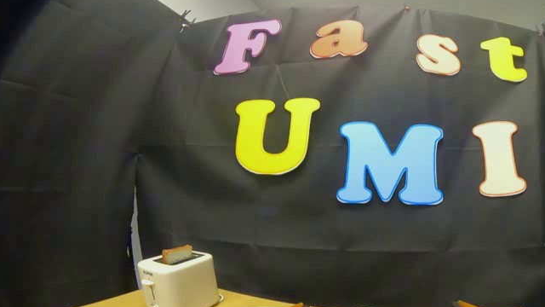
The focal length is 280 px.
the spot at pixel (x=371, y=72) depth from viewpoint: 88.9cm
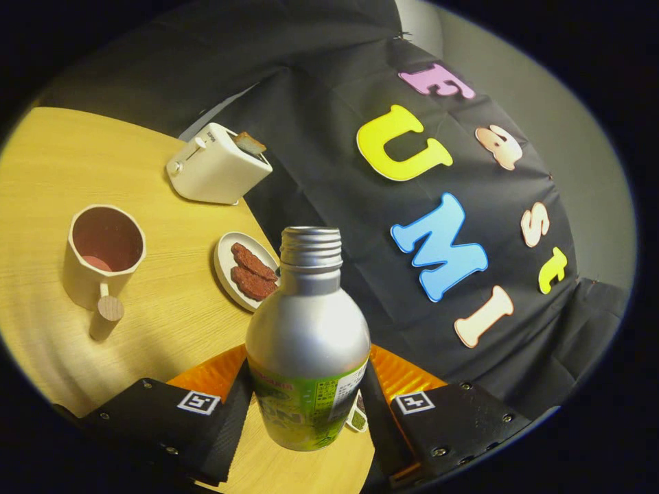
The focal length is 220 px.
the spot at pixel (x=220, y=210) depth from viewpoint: 49.4cm
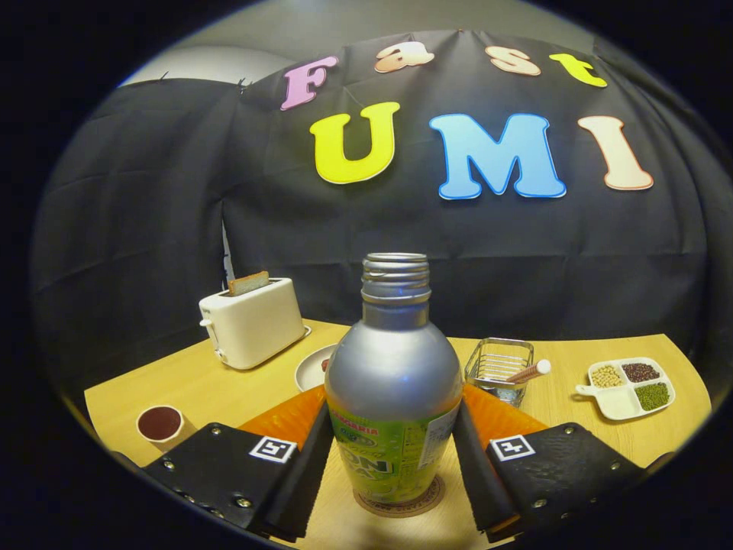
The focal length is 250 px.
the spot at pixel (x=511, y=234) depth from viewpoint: 47.5cm
